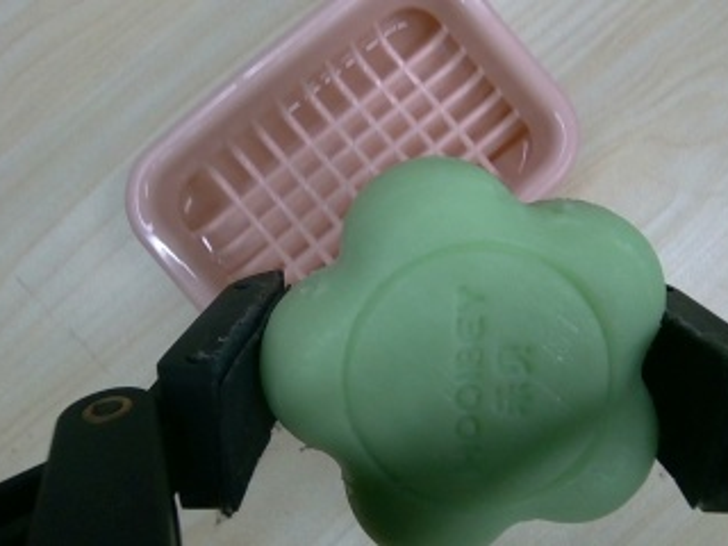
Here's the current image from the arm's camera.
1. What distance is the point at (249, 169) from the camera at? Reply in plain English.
Close to 6.3in.
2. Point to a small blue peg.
I can't answer that: there isn't a small blue peg in the photo.
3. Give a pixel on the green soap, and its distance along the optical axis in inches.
(462, 351), 2.7in
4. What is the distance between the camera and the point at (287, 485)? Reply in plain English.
Its depth is about 6.9in.
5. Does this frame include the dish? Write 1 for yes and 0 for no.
1
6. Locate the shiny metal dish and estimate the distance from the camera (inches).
I don't see a shiny metal dish.
